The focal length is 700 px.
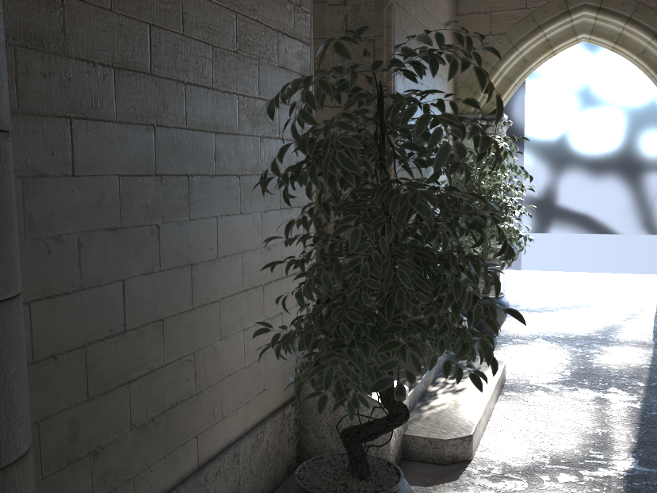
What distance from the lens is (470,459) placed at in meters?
3.01

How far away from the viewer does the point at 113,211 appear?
179cm

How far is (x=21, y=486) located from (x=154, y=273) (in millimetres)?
1014

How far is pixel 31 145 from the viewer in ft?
4.97

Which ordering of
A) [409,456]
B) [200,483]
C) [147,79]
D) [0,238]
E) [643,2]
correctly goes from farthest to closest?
[643,2] > [409,456] > [200,483] > [147,79] > [0,238]

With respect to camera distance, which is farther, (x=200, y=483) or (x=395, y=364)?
(x=200, y=483)

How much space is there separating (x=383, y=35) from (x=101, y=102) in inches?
111

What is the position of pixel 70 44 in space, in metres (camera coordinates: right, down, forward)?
(-0.60, -0.47, 1.63)

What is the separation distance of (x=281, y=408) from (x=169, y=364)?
0.85 meters

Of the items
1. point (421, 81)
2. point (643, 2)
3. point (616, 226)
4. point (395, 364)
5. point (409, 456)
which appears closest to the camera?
point (395, 364)

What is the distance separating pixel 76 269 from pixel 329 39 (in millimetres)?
860

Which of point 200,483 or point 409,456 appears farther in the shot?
point 409,456

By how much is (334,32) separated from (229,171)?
2.29 meters

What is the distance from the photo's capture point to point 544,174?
775 cm

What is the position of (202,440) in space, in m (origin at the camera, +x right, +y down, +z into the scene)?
(-0.41, 0.62, 2.23)

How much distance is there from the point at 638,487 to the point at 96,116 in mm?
2404

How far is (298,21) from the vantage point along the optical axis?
9.48 feet

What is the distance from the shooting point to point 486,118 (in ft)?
20.4

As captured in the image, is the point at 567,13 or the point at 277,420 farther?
the point at 567,13

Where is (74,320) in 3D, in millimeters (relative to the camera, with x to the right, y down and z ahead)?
(-607, 177, 1652)

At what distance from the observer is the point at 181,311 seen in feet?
6.89

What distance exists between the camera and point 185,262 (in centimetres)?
212

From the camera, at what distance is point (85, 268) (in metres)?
1.69
